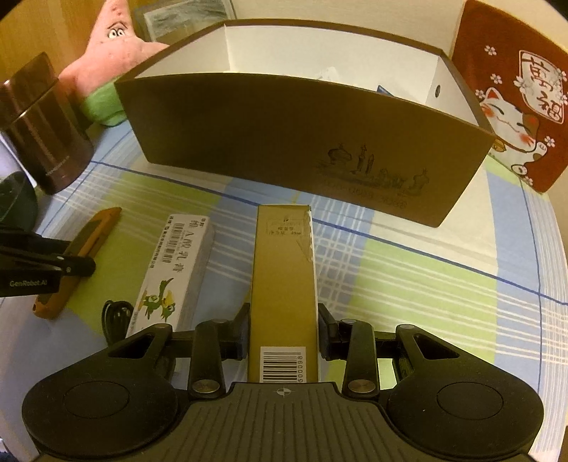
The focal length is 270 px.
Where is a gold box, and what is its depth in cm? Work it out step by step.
Location: (284, 284)
Edge pixels: (250, 294), (317, 294)
Size in the image = 317 - 250 = 67 px
Real size ≈ 3.2 cm
Distance from the camera = focal length × real size / size in the image = 270 × 3.2 / 67 = 12.9 cm
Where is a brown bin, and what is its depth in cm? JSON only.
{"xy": [284, 141], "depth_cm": 20.9}
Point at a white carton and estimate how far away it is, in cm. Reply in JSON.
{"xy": [174, 277], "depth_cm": 18.4}
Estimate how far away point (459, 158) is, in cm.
16.0
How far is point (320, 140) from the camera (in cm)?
19.7
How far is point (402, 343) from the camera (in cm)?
7.6
